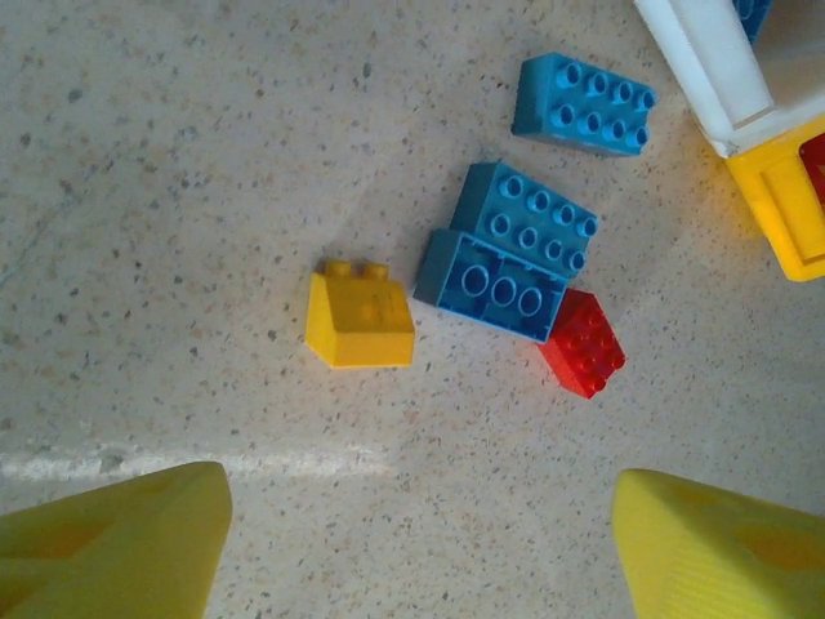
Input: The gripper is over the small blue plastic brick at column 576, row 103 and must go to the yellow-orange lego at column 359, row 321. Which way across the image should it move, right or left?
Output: left
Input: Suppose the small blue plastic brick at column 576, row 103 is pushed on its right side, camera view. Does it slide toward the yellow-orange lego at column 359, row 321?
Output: yes
